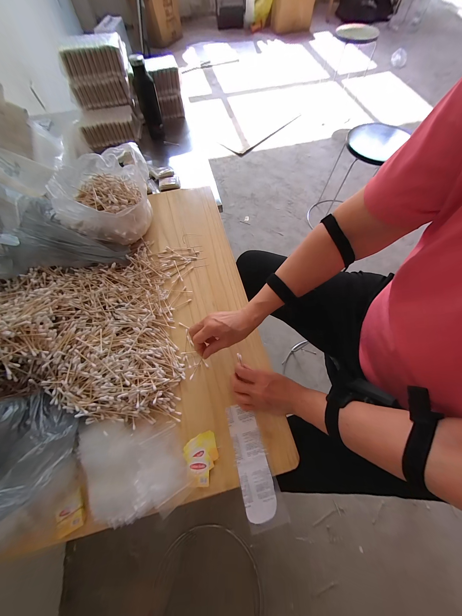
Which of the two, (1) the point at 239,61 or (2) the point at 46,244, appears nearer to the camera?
(2) the point at 46,244

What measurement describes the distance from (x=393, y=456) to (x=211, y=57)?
9.840 feet

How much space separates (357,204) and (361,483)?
46.6cm

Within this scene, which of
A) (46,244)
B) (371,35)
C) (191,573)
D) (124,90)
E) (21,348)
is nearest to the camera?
(21,348)

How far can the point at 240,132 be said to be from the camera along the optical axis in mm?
1418

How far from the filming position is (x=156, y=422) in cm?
37.6

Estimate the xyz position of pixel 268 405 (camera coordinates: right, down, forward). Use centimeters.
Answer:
(6.9, 18.0, 37.2)

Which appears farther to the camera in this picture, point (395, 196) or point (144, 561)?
point (144, 561)

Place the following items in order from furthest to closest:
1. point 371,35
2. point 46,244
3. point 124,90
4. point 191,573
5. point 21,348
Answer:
point 371,35, point 124,90, point 191,573, point 46,244, point 21,348

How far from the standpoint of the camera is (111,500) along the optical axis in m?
0.323

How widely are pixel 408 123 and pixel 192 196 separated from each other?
1.813 metres

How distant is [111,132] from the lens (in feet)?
2.508

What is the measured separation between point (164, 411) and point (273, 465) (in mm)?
220

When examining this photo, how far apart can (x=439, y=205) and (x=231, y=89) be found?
2.288 meters

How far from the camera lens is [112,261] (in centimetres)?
48.0

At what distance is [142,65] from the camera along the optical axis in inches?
25.41

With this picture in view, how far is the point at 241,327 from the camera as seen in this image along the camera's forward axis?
35.2cm

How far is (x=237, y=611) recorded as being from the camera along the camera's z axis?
594 millimetres

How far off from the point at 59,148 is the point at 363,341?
3.952 feet

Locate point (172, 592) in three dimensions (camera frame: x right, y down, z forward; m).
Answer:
(-0.181, 0.880, 0.622)

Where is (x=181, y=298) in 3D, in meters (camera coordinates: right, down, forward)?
(-0.120, -0.023, 0.486)

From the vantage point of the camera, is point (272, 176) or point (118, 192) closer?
point (118, 192)

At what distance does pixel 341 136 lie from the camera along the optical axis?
4.635 ft
